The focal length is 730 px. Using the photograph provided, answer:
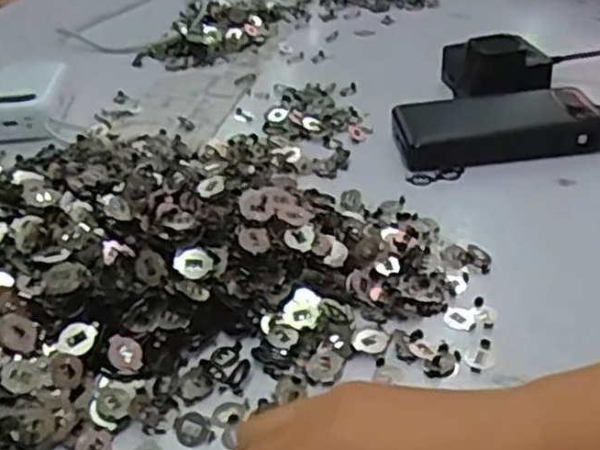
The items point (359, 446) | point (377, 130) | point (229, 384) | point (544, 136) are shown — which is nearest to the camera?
point (359, 446)

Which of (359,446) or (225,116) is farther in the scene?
(225,116)

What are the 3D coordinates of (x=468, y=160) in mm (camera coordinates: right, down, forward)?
(125, -48, 541)

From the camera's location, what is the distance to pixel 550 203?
0.497 meters

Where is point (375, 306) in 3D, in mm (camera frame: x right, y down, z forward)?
(44, 47, 422)

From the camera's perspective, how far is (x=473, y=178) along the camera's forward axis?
20.92 inches

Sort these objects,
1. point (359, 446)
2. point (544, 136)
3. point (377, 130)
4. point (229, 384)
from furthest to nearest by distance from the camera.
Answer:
point (377, 130) > point (544, 136) > point (229, 384) > point (359, 446)

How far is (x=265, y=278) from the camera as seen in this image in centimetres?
41.9

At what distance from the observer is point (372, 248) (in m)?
0.449

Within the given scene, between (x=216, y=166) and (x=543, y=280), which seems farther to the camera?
(x=216, y=166)

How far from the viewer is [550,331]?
0.395 metres

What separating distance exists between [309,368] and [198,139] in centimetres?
29.0

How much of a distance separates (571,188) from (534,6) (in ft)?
1.386

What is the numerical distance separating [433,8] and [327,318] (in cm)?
55.7

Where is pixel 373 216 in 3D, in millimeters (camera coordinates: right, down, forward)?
(51, -6, 502)

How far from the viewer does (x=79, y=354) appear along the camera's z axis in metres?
0.376

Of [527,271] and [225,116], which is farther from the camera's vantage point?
[225,116]

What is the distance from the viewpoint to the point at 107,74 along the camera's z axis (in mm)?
745

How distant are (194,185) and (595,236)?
25.8cm

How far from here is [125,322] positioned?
39.6 cm

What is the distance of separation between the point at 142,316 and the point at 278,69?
394 millimetres

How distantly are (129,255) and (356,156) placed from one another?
0.731 feet

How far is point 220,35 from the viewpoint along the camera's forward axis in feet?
2.576
